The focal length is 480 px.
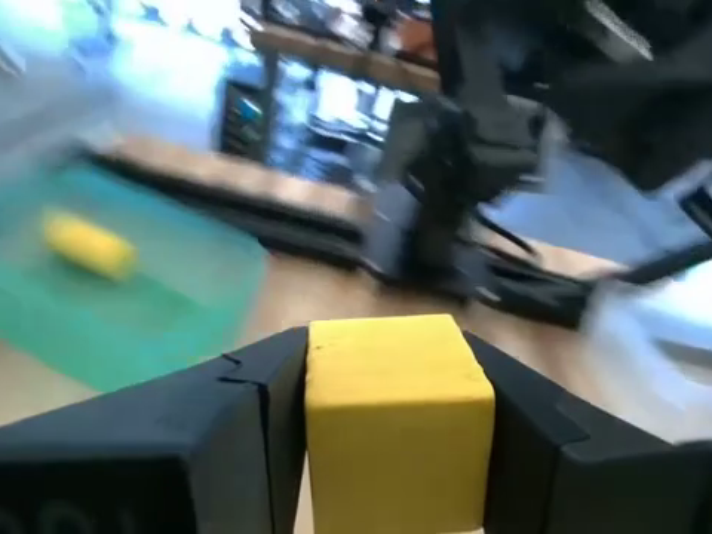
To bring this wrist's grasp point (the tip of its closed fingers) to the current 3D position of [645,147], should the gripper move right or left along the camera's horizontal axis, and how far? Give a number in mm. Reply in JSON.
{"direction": "right", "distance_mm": 104}

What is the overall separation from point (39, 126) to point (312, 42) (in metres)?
1.643

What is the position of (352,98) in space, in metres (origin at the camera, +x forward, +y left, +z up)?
(2.970, 0.025, 1.036)

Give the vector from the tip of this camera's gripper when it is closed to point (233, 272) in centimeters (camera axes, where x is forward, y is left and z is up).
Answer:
(23.2, 9.3, 1.6)

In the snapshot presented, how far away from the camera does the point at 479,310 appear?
45.2cm

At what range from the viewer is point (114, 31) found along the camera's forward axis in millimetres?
3725

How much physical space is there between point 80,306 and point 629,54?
34.8 cm

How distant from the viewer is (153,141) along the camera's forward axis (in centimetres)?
58.6

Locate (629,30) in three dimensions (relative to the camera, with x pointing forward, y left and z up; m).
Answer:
(0.203, -0.113, 0.098)

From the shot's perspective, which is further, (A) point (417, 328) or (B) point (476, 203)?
(B) point (476, 203)

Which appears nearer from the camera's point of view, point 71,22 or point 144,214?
point 144,214

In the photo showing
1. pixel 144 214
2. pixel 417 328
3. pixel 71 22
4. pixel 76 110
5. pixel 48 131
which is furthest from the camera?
pixel 71 22

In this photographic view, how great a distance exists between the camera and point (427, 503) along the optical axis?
8.1 cm

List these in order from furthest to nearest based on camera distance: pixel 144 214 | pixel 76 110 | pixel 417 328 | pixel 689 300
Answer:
pixel 76 110 → pixel 689 300 → pixel 144 214 → pixel 417 328

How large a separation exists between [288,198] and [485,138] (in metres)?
0.244

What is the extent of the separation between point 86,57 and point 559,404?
4119 mm

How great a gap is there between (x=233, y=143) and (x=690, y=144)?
7.668 ft

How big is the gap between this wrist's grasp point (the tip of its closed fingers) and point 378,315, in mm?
314

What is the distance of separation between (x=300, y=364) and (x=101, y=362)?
0.215 m

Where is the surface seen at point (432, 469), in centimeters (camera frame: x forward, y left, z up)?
(7.9, -1.2, -3.3)

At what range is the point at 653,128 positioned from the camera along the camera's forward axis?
18.0 cm

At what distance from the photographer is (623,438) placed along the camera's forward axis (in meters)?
0.063

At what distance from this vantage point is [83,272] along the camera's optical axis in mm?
352

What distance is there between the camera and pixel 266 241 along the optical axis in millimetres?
450

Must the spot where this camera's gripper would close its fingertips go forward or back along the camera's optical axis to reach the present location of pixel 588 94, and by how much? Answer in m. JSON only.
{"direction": "forward", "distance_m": 0.048}

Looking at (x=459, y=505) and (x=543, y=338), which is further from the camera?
(x=543, y=338)

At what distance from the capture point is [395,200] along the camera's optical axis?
0.546m
